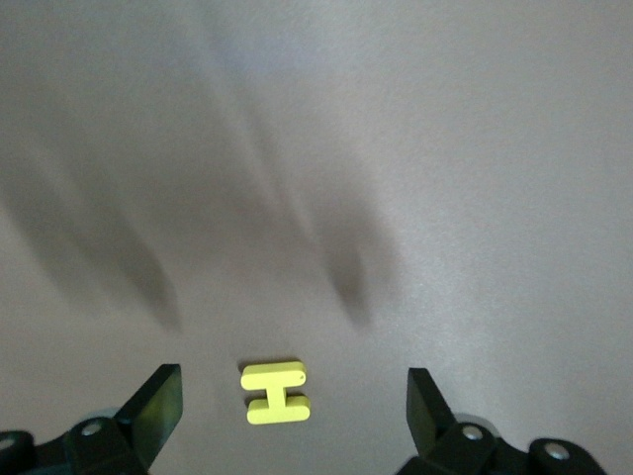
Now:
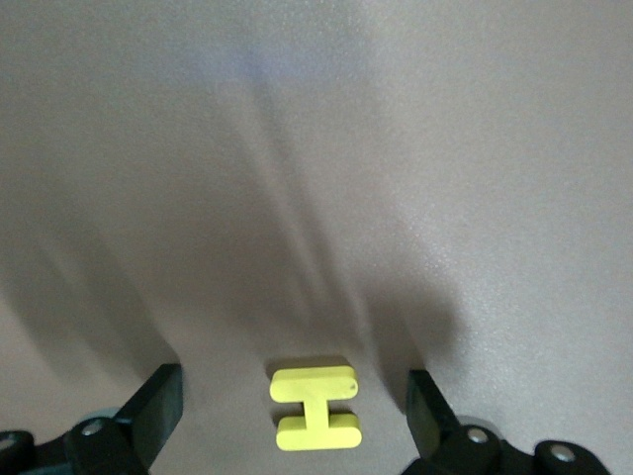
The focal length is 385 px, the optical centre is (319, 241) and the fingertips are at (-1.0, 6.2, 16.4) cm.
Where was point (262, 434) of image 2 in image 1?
[237, 413]
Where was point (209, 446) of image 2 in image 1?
[195, 419]
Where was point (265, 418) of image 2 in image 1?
[239, 401]
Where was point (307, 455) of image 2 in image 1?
[271, 427]
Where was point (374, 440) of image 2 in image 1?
[321, 414]
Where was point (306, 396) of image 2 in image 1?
[268, 385]
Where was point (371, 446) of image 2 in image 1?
[318, 419]
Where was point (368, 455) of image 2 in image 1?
[316, 425]
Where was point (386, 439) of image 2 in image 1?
[330, 413]
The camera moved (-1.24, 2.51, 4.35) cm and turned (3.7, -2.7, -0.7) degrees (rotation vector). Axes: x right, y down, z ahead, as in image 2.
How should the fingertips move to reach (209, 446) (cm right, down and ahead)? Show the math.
Match in image 1: (195, 419)
Lens distortion: small
Without the rotation = (195, 419) rotated by (-3.7, 2.7, 0.7) degrees = (209, 446)
Disparity in x = 209 − 209 = 0 px, too small to triangulate
Estimated depth ≈ 15.0 cm
Right of the camera ≈ -4.4 cm
Down from the camera ≈ 8.1 cm
From the fingertips = (right, down, depth) − fingertips = (-4.4, 8.1, 15.0) − (-1.0, 6.2, 16.4) = (-3.4, 1.9, -1.4) cm
Would closing now pinch that exact spot? maybe
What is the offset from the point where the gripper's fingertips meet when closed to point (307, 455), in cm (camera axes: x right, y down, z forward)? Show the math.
Match in image 1: (271, 427)
Lens distortion: small
Without the rotation = (271, 427) rotated by (-3.7, 2.7, 0.7) degrees = (286, 457)
Disparity in x = 286 − 307 = -21 px
Pixels from centre = 286 − 319 = -33 px
Depth = (focal length × move right − pixels from centre × move ahead) / disparity = (385 × (-1.24) − (-33) × 4.35) / (-21) = (-477.4 − (-143.55)) / (-21) = -333.85 / (-21) = 15.9 cm
Right of the camera = (x − centre x) × depth / focal length = (307 − 319) × 15.9 / 385 = -0.5 cm
Down from the camera = (y − centre y) × depth / focal length = (455 − 241) × 15.9 / 385 = 8.8 cm
From the fingertips = (right, down, depth) − fingertips = (-0.5, 8.8, 15.9) − (-1.0, 6.2, 16.4) = (0.5, 2.6, -0.5) cm
Would closing now pinch that exact spot? no
